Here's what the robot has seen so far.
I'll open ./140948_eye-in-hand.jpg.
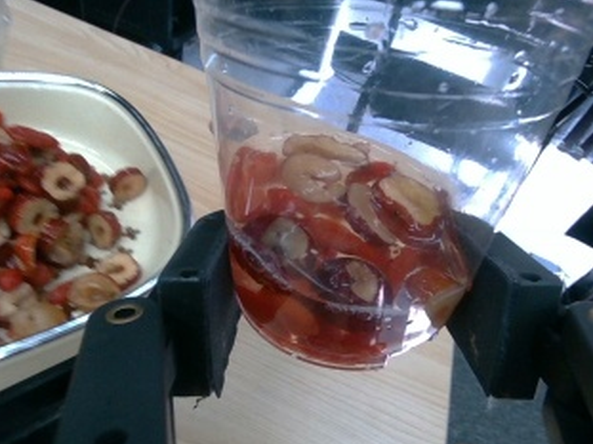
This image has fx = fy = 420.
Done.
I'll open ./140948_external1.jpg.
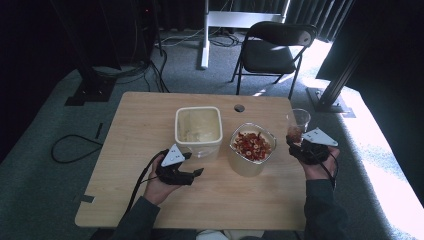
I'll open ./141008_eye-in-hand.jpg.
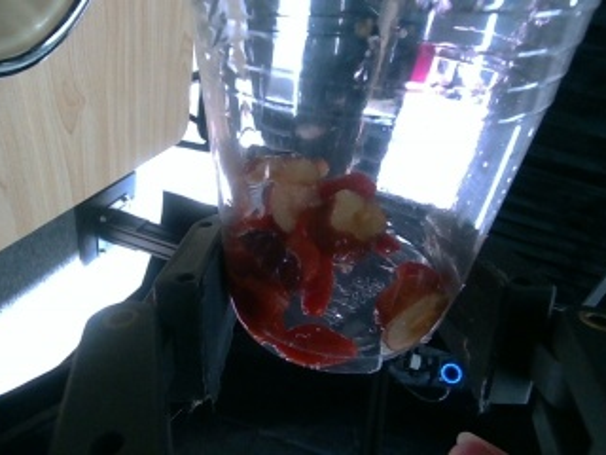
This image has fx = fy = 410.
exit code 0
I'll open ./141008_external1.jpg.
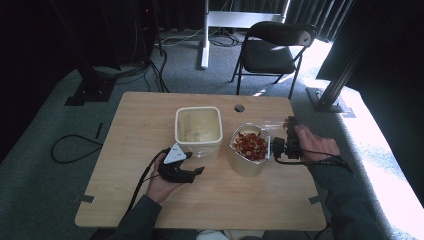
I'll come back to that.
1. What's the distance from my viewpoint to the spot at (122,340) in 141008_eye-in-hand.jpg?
About 62 mm.
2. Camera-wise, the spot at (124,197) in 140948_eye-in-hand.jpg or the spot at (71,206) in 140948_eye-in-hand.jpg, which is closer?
Should be the spot at (71,206) in 140948_eye-in-hand.jpg.
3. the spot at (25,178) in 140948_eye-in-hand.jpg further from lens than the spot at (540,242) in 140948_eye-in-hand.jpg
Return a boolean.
false
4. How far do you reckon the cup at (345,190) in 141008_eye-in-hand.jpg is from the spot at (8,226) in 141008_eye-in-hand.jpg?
My estimate is 290 mm.
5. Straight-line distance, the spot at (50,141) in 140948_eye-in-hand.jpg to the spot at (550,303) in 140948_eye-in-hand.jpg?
Just about 178 mm.
